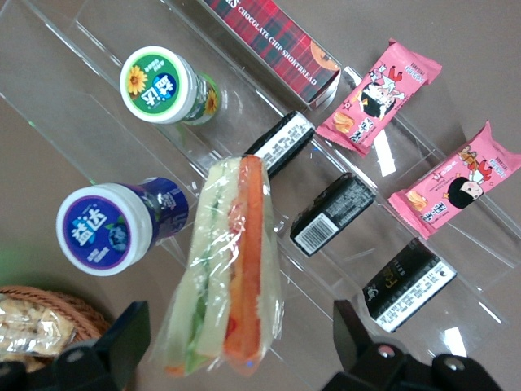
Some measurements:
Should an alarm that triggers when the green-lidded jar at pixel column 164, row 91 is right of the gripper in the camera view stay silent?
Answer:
yes
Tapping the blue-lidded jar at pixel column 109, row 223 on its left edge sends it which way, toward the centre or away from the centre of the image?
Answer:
toward the centre
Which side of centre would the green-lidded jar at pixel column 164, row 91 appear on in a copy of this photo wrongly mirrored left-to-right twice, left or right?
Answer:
left
